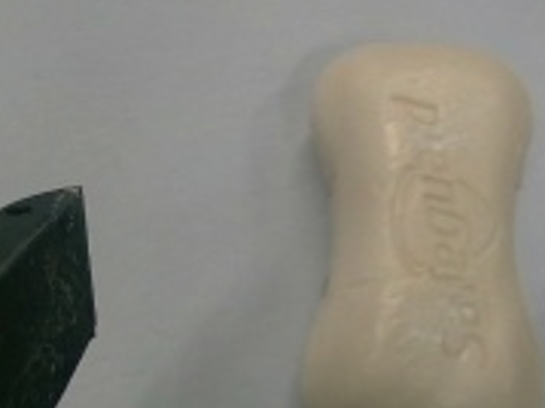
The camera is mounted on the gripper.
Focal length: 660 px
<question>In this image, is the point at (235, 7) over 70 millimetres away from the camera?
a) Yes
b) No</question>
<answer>a</answer>
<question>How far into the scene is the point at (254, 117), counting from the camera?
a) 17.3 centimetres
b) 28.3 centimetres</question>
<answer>a</answer>
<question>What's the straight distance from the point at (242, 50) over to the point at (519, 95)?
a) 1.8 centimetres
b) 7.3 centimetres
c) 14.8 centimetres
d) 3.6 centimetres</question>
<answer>b</answer>
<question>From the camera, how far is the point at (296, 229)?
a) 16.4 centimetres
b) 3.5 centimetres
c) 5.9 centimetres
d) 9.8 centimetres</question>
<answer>a</answer>
